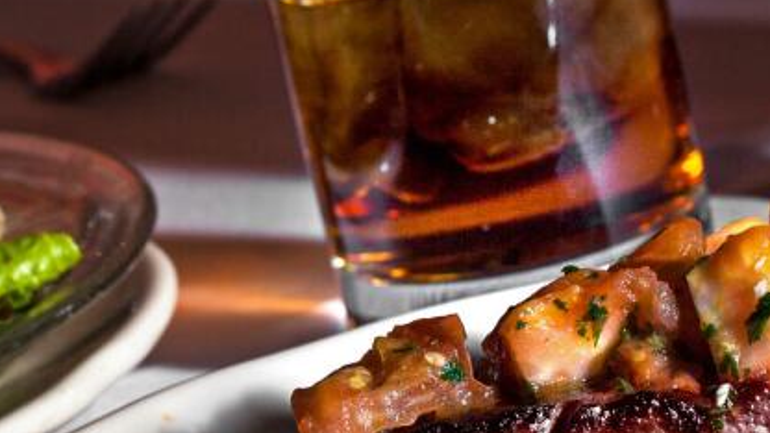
measured depth of the silver fork seen at x=21, y=60	39.1 inches.
the diced tomato seen at x=391, y=389 to the silver fork seen at x=21, y=60 straight line	16.9 inches.
the surface at x=419, y=200 camera distance	27.5 inches.
sensor-to-diced tomato seen at x=391, y=389 distance	22.9 inches.
the surface at x=496, y=180 z-depth	27.2 inches.
Distance (the surface at x=84, y=272, the surface at x=593, y=185)	4.2 inches.
lens-to-surface at x=593, y=185 distance	27.1 inches.
